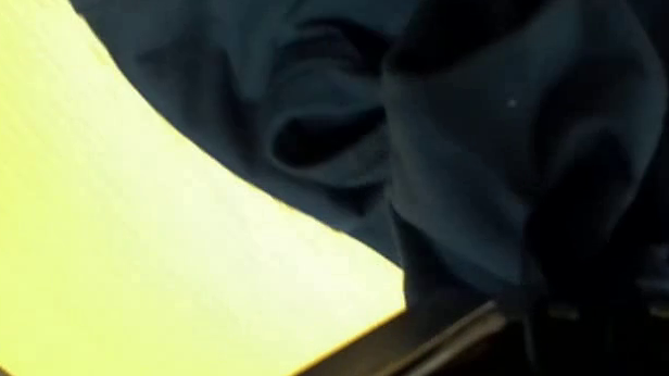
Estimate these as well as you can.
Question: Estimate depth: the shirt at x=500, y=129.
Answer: 16.9 cm

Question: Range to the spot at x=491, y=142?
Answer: 16.9 cm

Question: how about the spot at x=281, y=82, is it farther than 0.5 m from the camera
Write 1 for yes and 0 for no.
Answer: 0

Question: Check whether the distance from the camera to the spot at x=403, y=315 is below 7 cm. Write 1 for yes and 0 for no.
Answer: 0

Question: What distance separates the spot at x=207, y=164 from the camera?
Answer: 29.6 cm

